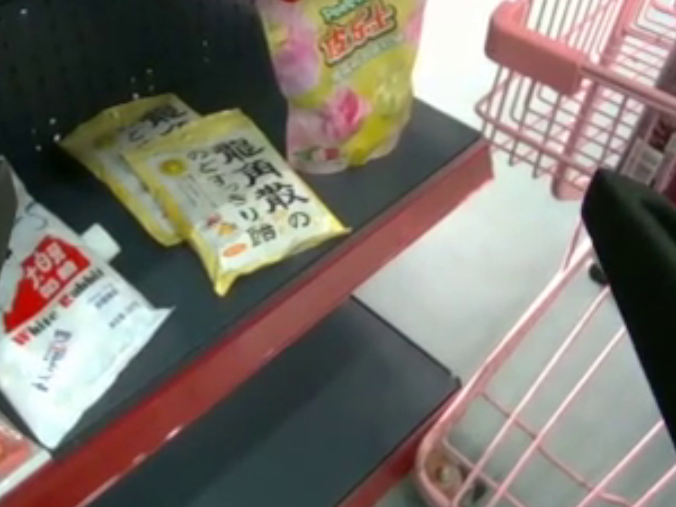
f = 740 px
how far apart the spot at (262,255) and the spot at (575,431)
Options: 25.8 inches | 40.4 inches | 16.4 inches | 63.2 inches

25.8 inches

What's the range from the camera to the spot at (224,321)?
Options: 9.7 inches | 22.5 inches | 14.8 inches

22.5 inches

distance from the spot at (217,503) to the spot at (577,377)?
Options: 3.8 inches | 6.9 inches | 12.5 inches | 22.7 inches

22.7 inches

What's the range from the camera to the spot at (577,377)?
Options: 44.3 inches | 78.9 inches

44.3 inches

